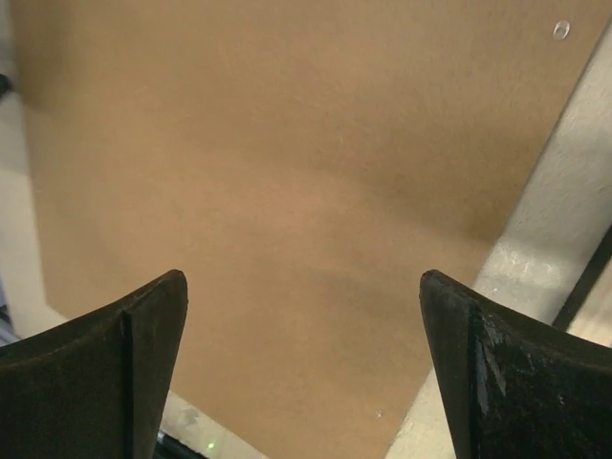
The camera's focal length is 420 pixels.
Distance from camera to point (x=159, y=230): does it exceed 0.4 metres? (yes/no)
No
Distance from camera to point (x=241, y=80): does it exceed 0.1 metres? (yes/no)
Yes
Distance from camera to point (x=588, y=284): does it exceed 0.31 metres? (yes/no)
No
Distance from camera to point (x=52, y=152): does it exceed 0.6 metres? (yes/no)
No
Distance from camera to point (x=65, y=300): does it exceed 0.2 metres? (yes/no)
Yes
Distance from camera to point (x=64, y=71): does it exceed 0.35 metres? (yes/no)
No
